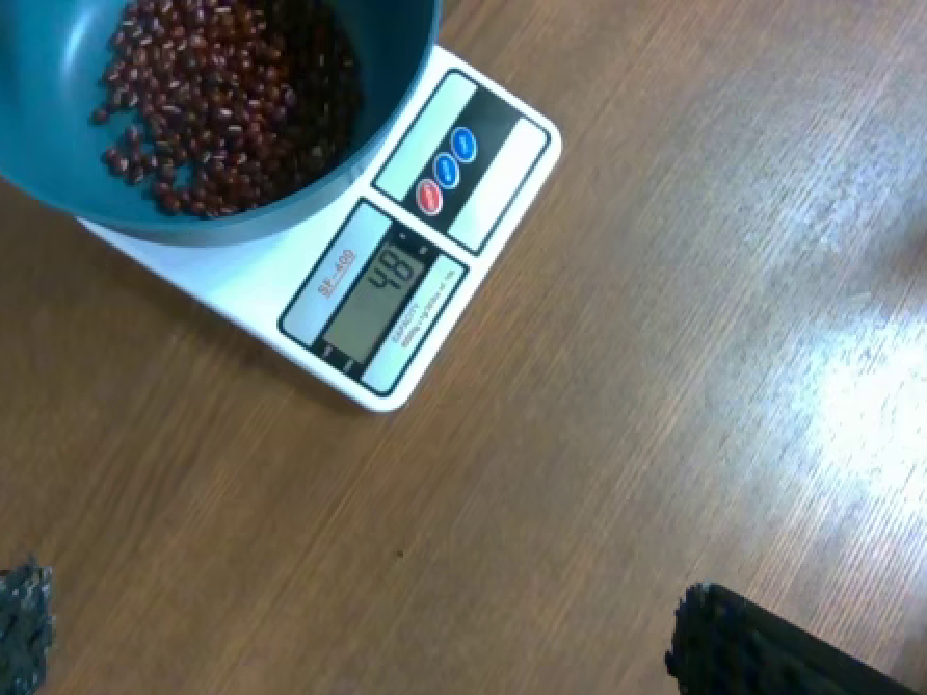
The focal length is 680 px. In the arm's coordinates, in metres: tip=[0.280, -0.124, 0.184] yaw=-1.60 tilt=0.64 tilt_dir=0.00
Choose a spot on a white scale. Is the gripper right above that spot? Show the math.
White scale: at (352, 290)
Going straight down, the gripper lands at: (380, 537)
Error right in the picture ≈ -0.012 m
Error up in the picture ≈ 0.103 m
Picture right, in the arm's axes = (cos(yaw), sin(yaw)) = (cos(-1.60), sin(-1.60)) = (-0.029, -1.000)
Picture up, in the arm's axes = (-sin(yaw), cos(yaw)) = (1.000, -0.029)
Move = error right · picture right + error up · picture up = -0.012 · (-0.029, -1.000) + 0.103 · (1.000, -0.029) = (0.103, 0.009) m
Target = tip + move = (0.280, -0.124) + (0.103, 0.009) = (0.383, -0.115) m
Length of the move = √(0.103² + 0.009²) = 0.103 m
Lined up (within 0.02 m)? 0.103 ≥ 0.02, so no
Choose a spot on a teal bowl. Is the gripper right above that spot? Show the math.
Teal bowl: at (13, 53)
Going straight down, the gripper lands at: (380, 537)
Error right in the picture ≈ -0.138 m
Error up in the picture ≈ 0.179 m
Picture right, in the arm's axes = (cos(yaw), sin(yaw)) = (cos(-1.60), sin(-1.60)) = (-0.029, -1.000)
Picture up, in the arm's axes = (-sin(yaw), cos(yaw)) = (1.000, -0.029)
Move = error right · picture right + error up · picture up = -0.138 · (-0.029, -1.000) + 0.179 · (1.000, -0.029) = (0.183, 0.133) m
Target = tip + move = (0.280, -0.124) + (0.183, 0.133) = (0.463, 0.009) m
Length of the move = √(0.183² + 0.133²) = 0.226 m
Lined up (within 0.02 m)? 0.226 ≥ 0.02, so no
